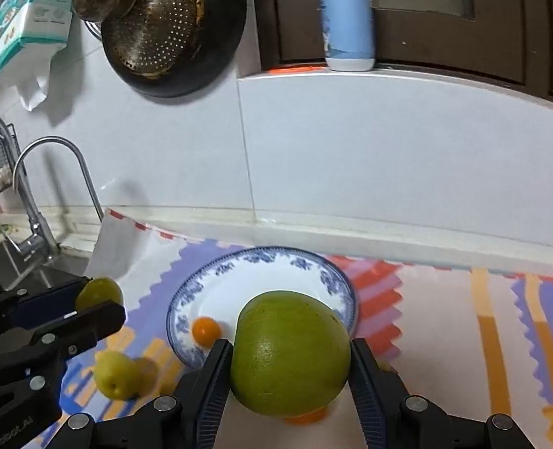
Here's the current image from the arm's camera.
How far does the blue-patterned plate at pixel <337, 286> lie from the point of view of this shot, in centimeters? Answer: 34.2 centimeters
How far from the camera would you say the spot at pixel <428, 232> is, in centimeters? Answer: 35.2 centimeters
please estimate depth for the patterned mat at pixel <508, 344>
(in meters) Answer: 0.241 meters
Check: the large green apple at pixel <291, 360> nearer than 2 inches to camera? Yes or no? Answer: No
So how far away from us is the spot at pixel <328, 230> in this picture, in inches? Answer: 15.6 inches
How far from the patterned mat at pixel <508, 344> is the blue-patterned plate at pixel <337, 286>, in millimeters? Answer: 215 millimeters
